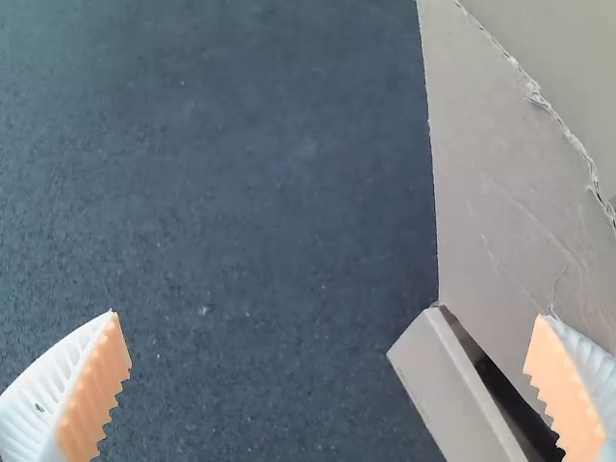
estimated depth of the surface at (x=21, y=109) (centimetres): 32
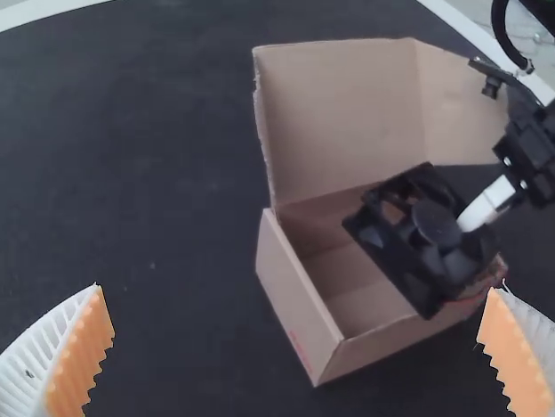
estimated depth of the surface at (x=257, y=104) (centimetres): 34
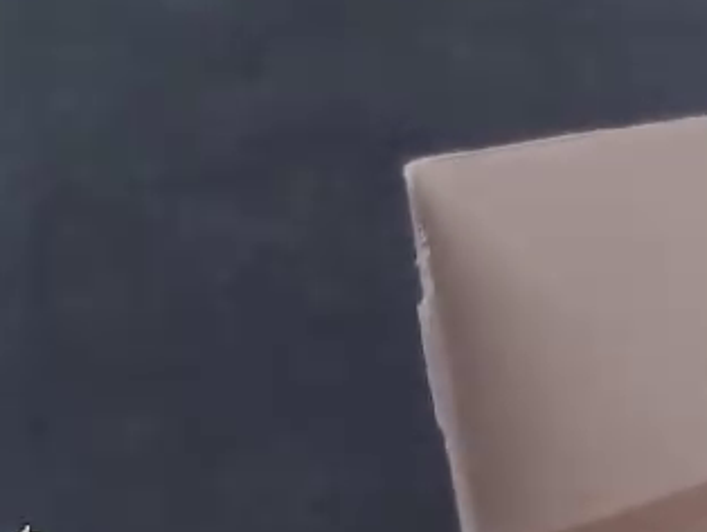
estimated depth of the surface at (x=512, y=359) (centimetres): 38
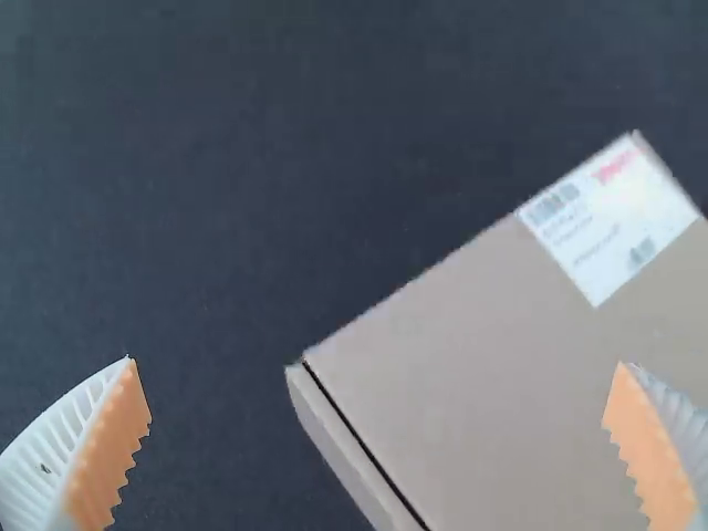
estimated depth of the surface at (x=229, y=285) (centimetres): 29
